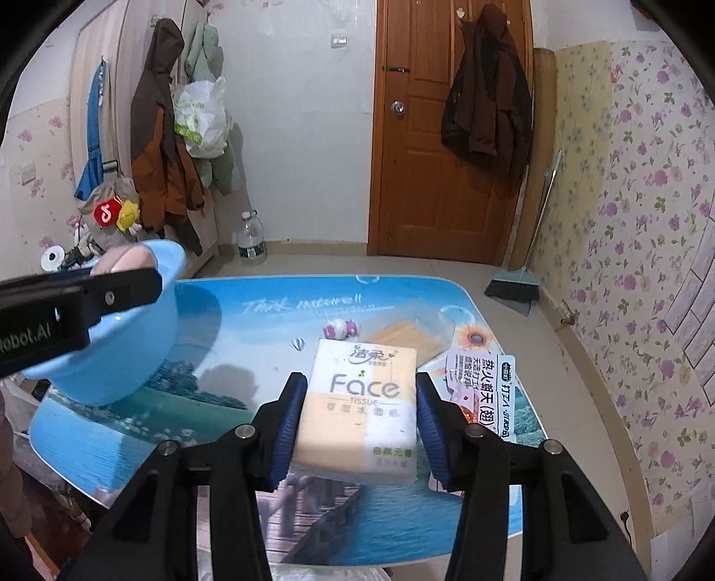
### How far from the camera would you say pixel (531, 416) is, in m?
0.206

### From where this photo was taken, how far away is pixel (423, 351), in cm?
27.2

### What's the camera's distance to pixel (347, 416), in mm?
99

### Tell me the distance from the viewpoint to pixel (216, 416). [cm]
20.3

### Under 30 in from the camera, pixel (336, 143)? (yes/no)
No.

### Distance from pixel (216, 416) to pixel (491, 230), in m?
1.738

